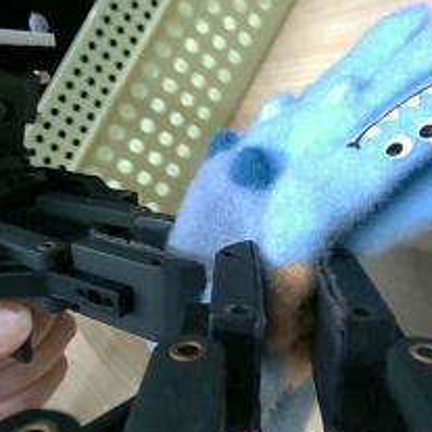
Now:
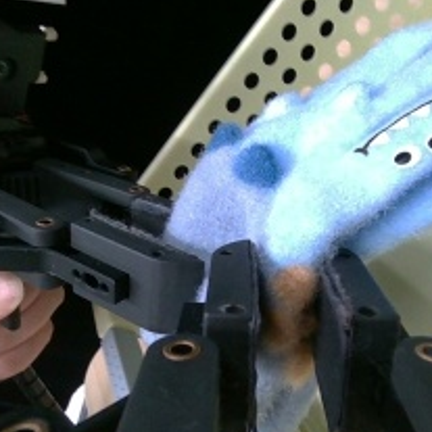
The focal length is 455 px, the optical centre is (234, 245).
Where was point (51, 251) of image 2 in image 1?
moved
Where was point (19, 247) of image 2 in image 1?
moved
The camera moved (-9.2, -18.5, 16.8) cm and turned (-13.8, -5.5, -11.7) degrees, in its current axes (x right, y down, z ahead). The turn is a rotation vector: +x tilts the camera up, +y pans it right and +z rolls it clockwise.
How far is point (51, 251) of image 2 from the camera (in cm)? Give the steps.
In image 1: it moved, so can't triangulate
Estimated depth: about 12.7 cm
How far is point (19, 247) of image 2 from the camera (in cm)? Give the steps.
In image 1: it moved, so can't triangulate
Estimated depth: about 12.5 cm
